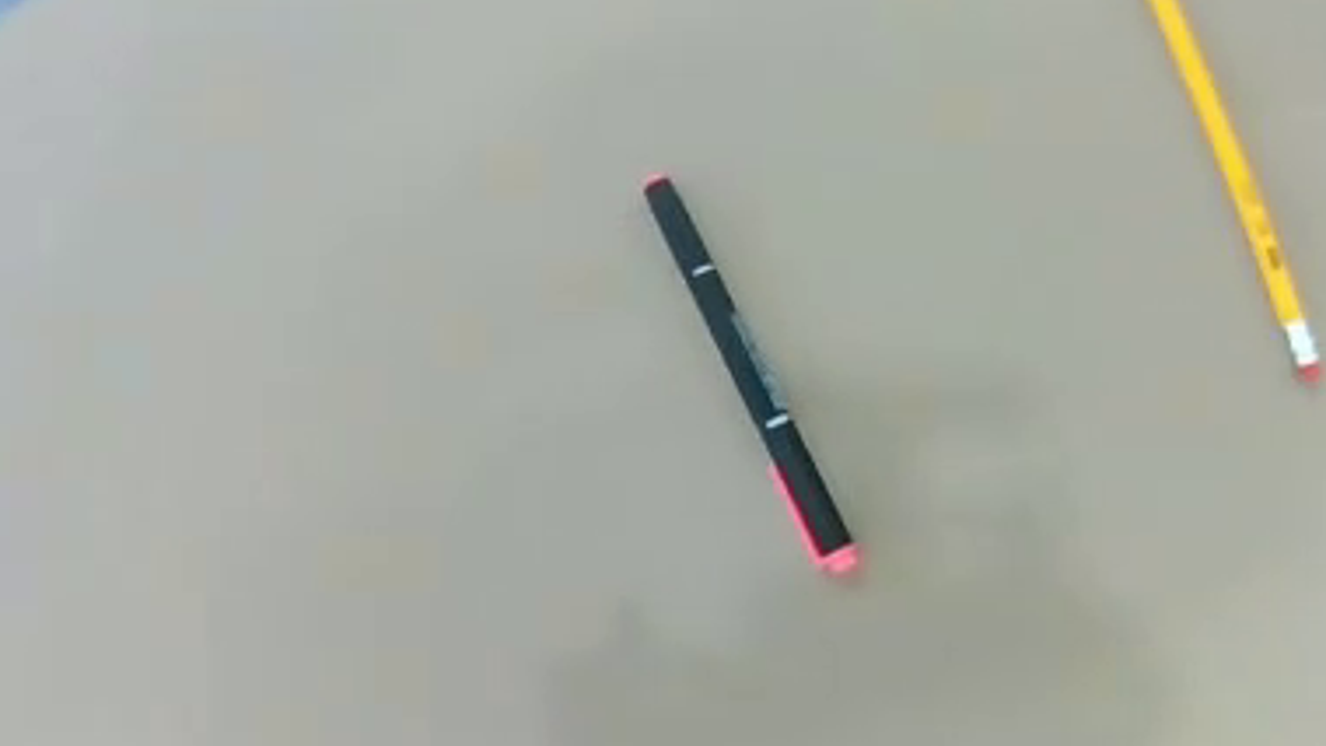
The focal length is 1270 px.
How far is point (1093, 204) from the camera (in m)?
0.37
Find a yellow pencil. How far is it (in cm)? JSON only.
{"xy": [1222, 155], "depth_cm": 35.8}
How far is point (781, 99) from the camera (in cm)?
39.0
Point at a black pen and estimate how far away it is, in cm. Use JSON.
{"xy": [757, 373], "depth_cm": 38.2}
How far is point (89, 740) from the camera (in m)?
0.44
